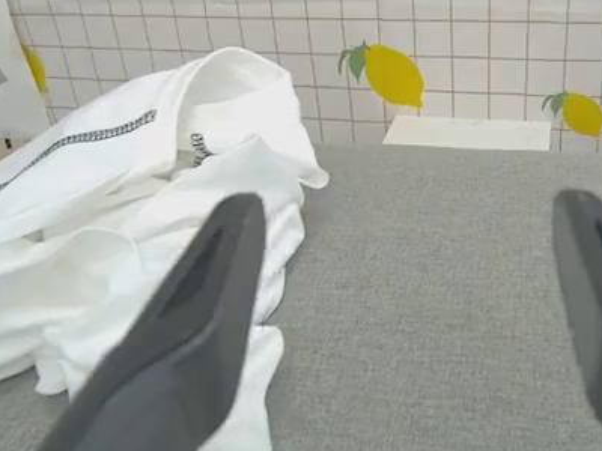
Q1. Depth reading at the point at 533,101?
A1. 95.6 cm.

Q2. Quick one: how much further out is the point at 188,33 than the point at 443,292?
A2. 70.3 cm.

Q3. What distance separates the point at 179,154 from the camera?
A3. 39.8 cm.

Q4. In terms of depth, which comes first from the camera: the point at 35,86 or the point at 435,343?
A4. The point at 435,343.

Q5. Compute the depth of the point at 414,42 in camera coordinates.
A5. 96.1 cm.

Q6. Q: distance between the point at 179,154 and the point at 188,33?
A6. 71.0 cm.

